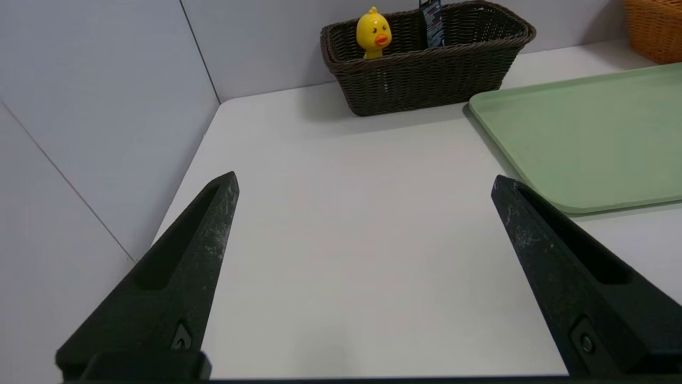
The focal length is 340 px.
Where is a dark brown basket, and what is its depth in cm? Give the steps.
Pixel: (420, 78)
Endpoints: (331, 72), (529, 41)
Apparent size = √((529 - 331)² + (72 - 41)²) = 200 px
Actual size ≈ 26.4 cm
Distance = focal length × actual size / apparent size = 340 × 26.4 / 200 = 44.9 cm
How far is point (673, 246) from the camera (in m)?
0.293
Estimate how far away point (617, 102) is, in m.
0.473
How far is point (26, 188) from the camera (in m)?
0.273
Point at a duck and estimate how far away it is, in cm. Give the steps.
Pixel: (373, 31)
Endpoints: (357, 39), (389, 26)
Apparent size = √((389 - 357)² + (39 - 26)²) = 35 px
Actual size ≈ 5.2 cm
Distance = focal length × actual size / apparent size = 340 × 5.2 / 35 = 50.5 cm
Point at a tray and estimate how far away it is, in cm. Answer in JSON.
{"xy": [586, 132], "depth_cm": 43.0}
